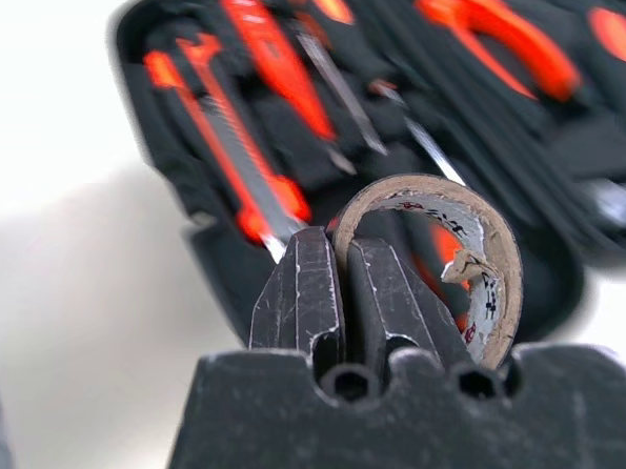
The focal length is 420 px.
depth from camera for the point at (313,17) 0.228 metres
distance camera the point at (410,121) 0.205 metres
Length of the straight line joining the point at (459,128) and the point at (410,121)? 0.023 metres
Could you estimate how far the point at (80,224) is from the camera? 0.200 metres
